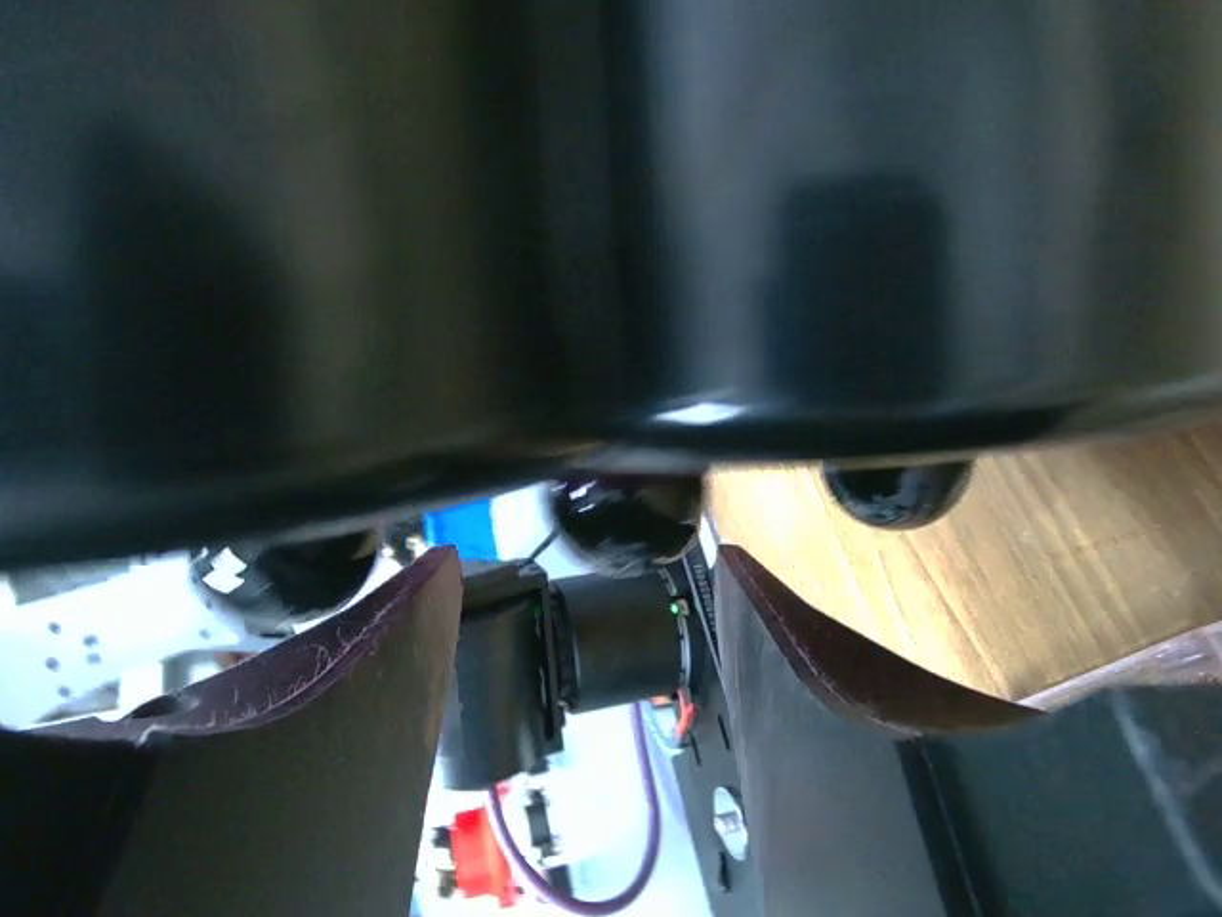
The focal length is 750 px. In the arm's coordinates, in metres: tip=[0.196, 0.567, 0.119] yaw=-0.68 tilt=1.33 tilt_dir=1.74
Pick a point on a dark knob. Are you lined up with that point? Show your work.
Dark knob: pixel (621, 520)
Going straight down, the gripper lands at: (978, 518)
Gap right in the picture ~ 0.013 m (measured in the arm's xy plane; from this camera angle, the point appears left of the landing spot)
Gap up in the picture ~ 0.012 m
Picture right, in the arm's axes = (cos(yaw), sin(yaw)) = (cos(-0.68), sin(-0.68)) = (0.778, -0.629)
Picture up, in the arm's axes = (-sin(yaw), cos(yaw)) = (0.629, 0.778)
Move = gap right * picture right + gap up * picture up = 0.013 * (0.778, -0.629) + 0.012 * (0.629, 0.778) = (0.018, 0.001) m
New position = tip + move = (0.196, 0.567) + (0.018, 0.001) = (0.214, 0.568) m
Distance to move = sqrt(0.018**2 + 0.001**2) = 0.018 m
Lined up (within 0.02 m)? 0.018 < 0.02, so yes
